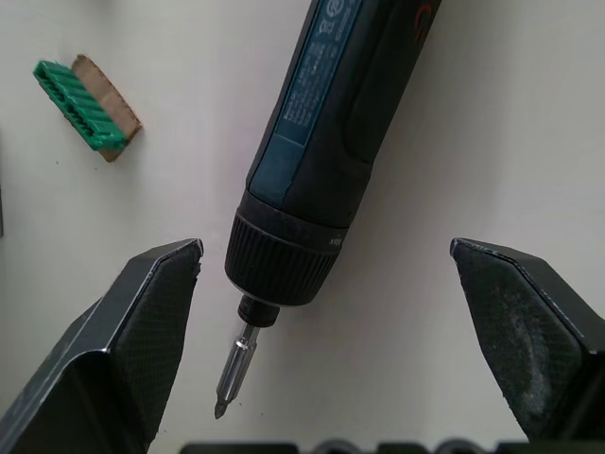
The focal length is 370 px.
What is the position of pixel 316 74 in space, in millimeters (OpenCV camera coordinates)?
(4, -45, 111)

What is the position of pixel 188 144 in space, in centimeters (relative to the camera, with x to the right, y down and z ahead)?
(-5.0, -3.5, 16.2)

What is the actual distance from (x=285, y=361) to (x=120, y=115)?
5.27 inches

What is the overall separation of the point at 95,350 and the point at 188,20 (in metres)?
0.141

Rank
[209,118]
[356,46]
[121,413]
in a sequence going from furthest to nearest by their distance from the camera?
[209,118]
[356,46]
[121,413]

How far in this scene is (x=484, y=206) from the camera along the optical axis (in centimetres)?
13.7

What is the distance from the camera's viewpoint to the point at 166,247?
0.324ft

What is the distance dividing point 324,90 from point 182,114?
7.8 centimetres

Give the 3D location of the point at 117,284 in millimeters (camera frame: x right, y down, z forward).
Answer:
(-36, 12, 71)

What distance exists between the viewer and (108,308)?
0.212 ft

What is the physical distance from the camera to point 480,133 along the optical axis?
13.4 cm

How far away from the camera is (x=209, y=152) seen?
160 millimetres

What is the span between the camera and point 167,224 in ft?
0.561

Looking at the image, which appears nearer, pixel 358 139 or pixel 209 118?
pixel 358 139

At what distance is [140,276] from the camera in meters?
0.073

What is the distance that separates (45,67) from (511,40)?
188 millimetres

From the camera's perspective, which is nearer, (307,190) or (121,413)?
(121,413)

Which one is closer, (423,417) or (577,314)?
(577,314)

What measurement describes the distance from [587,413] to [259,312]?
0.312 ft

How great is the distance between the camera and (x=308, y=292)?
0.131 metres

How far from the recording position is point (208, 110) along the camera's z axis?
0.514ft

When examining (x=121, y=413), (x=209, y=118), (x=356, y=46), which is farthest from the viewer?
(x=209, y=118)
